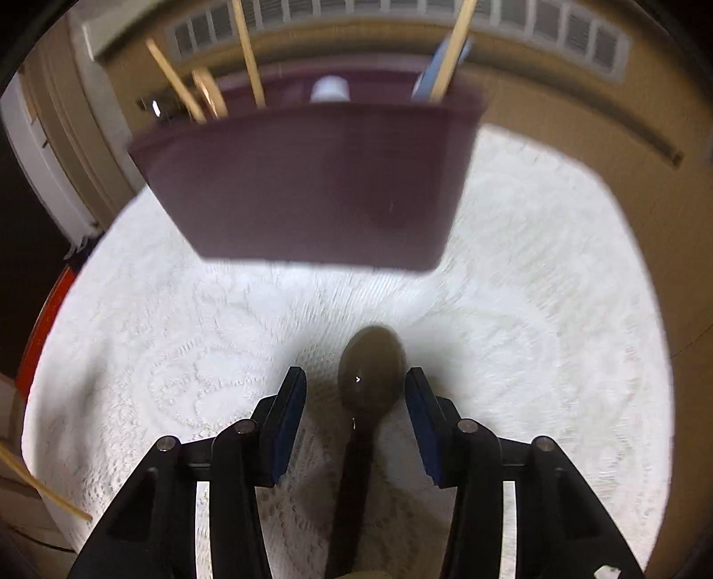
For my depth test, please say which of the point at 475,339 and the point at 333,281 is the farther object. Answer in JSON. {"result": "point at 333,281"}
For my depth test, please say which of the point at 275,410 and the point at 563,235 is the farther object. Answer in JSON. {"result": "point at 563,235"}
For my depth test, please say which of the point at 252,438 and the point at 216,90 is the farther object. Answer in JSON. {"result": "point at 216,90"}
